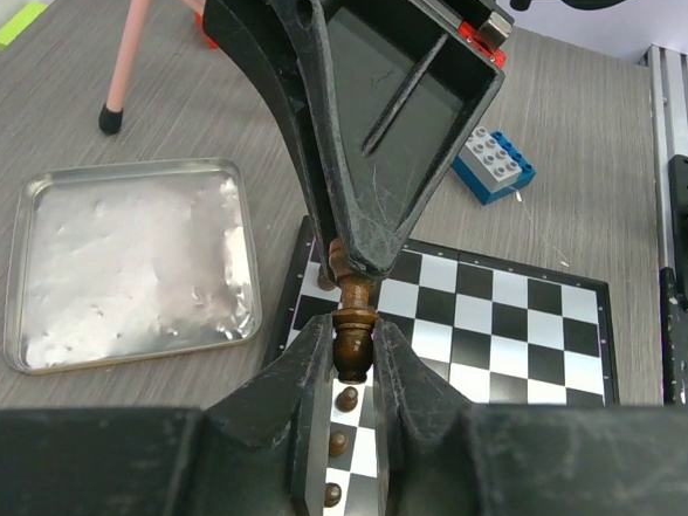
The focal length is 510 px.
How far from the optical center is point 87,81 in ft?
1.716

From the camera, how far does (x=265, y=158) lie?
0.499 meters

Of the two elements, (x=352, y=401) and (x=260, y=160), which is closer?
(x=352, y=401)

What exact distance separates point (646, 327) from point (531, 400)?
0.474 ft

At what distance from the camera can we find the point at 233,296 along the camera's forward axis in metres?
0.419

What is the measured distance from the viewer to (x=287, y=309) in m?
0.404

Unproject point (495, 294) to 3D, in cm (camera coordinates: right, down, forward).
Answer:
(13.1, 3.1, 43.3)

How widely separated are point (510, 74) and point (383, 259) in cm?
55.7

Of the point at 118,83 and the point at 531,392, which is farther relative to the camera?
the point at 118,83

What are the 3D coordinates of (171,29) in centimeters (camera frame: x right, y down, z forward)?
(-19.5, -25.8, 58.0)

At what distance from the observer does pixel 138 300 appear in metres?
0.407

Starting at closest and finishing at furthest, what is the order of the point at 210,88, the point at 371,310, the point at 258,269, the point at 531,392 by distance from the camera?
the point at 371,310
the point at 531,392
the point at 258,269
the point at 210,88

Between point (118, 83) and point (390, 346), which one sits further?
point (118, 83)

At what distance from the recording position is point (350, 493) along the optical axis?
0.339 meters

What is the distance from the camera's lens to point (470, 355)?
40.1cm

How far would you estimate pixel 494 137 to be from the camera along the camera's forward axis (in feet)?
1.652

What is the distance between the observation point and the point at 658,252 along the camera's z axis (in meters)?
0.502

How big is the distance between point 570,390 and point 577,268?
0.439 feet

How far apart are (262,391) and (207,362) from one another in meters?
0.316

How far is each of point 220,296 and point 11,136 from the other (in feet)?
0.849

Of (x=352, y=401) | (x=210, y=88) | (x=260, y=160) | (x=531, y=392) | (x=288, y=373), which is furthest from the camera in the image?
(x=210, y=88)

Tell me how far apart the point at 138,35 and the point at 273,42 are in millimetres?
313

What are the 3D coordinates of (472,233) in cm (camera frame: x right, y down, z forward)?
(12.4, -2.3, 48.4)
